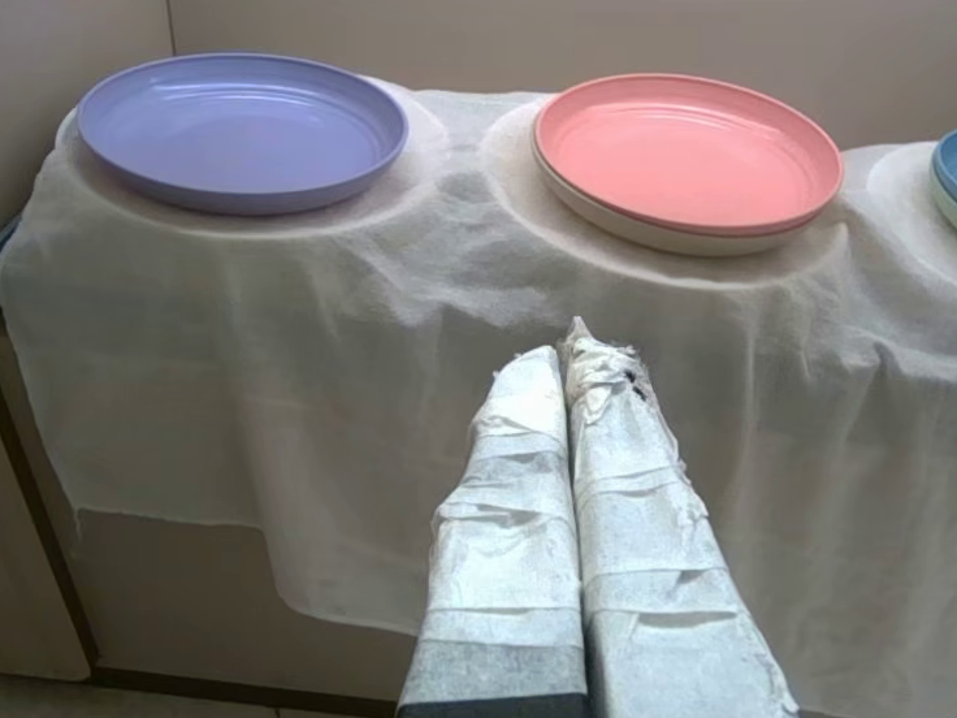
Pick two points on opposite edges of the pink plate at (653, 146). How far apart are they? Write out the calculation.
True size ≈ 19.6 cm
Edge pixels: (536, 123), (838, 183)
Size in pixels = √((838 − 536)² + (183 − 123)²) = 308 px
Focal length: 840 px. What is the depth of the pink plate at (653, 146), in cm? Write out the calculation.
Distance = focal length × true size / size in pixels = 840 × 19.6 / 308 = 53.5 cm
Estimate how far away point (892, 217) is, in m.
0.555
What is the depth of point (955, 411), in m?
0.488
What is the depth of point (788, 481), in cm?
51.1
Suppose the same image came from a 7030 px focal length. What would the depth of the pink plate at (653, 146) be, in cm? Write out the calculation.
Distance = focal length × true size / size in pixels = 7030 × 19.6 / 308 = 447.4 cm
